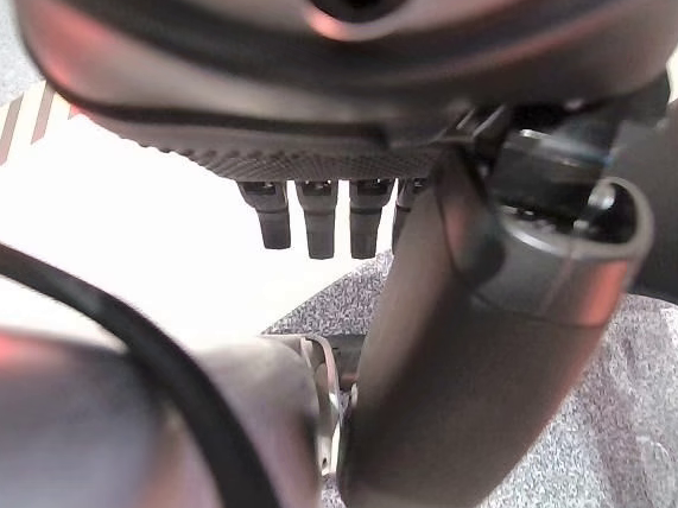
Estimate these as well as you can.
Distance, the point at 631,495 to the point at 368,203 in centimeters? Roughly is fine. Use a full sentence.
Between the point at 631,495 and the point at 368,203, the distance is 59 cm.
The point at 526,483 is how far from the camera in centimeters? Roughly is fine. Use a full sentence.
The depth at the point at 526,483 is 44 cm.
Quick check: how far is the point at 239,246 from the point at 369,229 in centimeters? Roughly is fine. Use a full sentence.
The distance separating the point at 239,246 and the point at 369,229 is roughly 36 cm.
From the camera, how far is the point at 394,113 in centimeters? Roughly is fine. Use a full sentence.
The camera is separated from the point at 394,113 by 5 cm.
